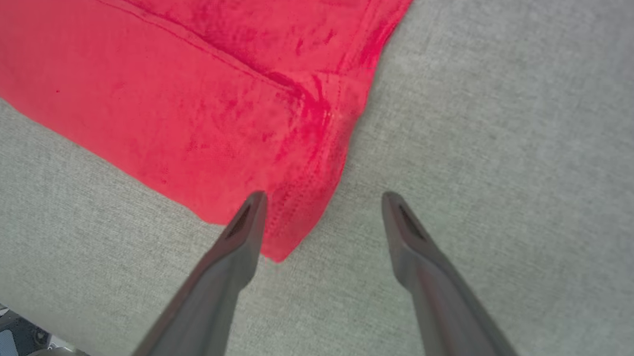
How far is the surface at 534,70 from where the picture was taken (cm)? 12.8
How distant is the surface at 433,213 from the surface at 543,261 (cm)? 6.0
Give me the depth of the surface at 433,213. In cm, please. 13.6
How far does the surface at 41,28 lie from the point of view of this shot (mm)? 139
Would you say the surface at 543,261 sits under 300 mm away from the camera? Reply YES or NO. YES
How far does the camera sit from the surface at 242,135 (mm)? 137
